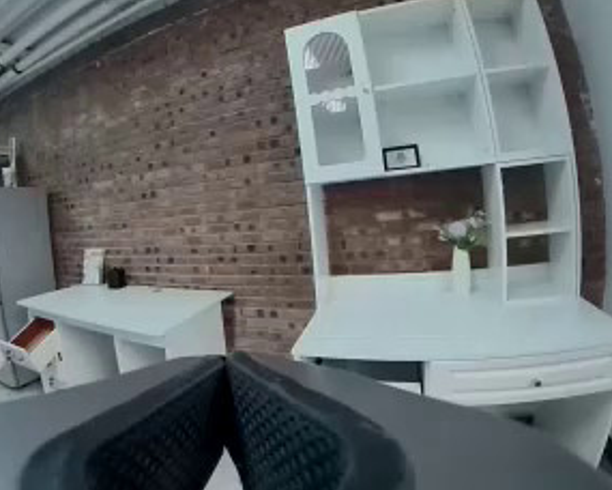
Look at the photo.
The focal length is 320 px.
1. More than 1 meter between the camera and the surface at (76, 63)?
yes
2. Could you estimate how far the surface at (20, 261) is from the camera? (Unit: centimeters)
It's about 171.7 centimeters away.
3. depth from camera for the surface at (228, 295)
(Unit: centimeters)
It's about 169.0 centimeters away.
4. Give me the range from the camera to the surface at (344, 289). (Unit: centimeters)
Depth: 150.2 centimeters.
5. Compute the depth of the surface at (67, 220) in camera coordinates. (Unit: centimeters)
Looks like 197.9 centimeters.
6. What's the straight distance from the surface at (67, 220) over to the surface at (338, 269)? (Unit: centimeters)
approx 194.5 centimeters
